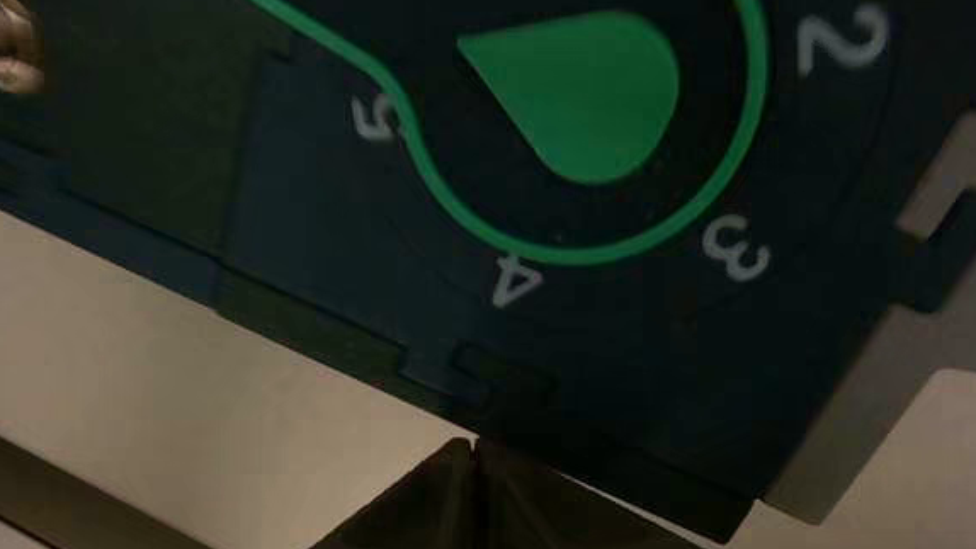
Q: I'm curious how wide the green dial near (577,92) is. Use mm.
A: 19 mm
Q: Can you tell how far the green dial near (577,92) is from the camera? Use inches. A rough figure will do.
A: Roughly 3 in from the viewpoint.
